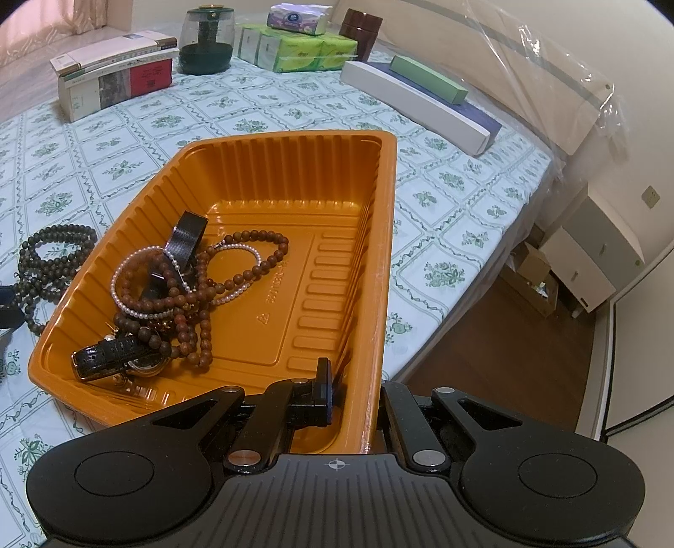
The range offset of the spot at [578, 288] beyond the spot at [319, 312] is 89.3 centimetres.
Judging by eye, the spot at [403, 44] is 124.4 centimetres from the camera.
From the viewpoint of this photo, the spot at [558, 252] is 110.5 centimetres away.
From the lens, the spot at [271, 313] is about 20.9 centimetres away.
